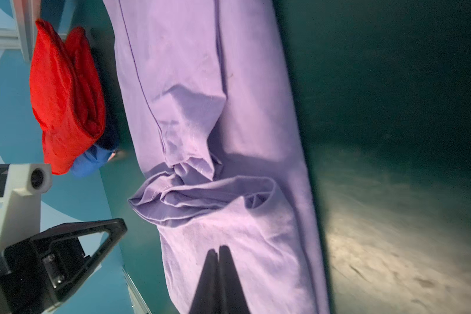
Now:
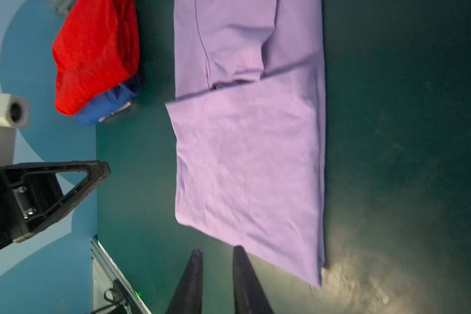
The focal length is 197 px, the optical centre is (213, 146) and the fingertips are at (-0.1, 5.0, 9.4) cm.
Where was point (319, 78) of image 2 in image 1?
[296, 193]
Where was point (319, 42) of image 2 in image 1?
[290, 137]
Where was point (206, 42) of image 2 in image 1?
[154, 108]
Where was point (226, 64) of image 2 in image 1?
[179, 143]
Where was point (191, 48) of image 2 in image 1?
[141, 114]
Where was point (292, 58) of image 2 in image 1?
[256, 149]
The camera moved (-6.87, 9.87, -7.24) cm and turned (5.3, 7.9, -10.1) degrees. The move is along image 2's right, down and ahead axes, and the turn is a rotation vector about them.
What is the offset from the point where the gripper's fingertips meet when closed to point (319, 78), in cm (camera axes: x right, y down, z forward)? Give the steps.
Same point in image 1: (296, 193)
Lens distortion: small
Without the rotation = (296, 193) rotated by (-5.3, -7.9, 10.1) degrees = (257, 222)
Parallax in y = 222 - 78 = 144 px
Pixels from centre = 222 - 146 = 76 px
Depth = (focal length * move down - pixels from centre * move ahead) / parallax = (197 * 9.87 - 76 * (-7.24)) / 144 = (1944.39 - (-550.24)) / 144 = 2494.63 / 144 = 17.3 cm
Right of the camera ≈ 9.2 cm
Down from the camera ≈ -5.6 cm
Offset = (right, down, depth) - fingertips = (9.2, -5.6, 17.3) - (-0.1, 5.0, 9.4) = (9.3, -10.6, 7.9) cm
If I closed now, would that point be between the fingertips? no
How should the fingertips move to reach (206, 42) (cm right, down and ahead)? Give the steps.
Same point in image 1: (154, 108)
Lens distortion: small
Without the rotation = (154, 108) rotated by (-5.3, -7.9, 10.1) degrees = (131, 113)
Parallax in x = 131 - 206 = -75 px
Pixels from centre = 131 - 213 = -82 px
Depth = (focal length * move right - pixels from centre * move ahead) / parallax = (197 * (-6.87) - (-82) * (-7.24)) / (-75) = (-1353.39 - 593.68) / (-75) = -1947.07 / (-75) = 26.0 cm
Right of the camera ≈ -1.0 cm
Down from the camera ≈ -12.8 cm
Offset = (right, down, depth) - fingertips = (-1.0, -12.8, 26.0) - (-0.1, 5.0, 9.4) = (-0.9, -17.8, 16.6) cm
If I closed now, would that point be between the fingertips? no
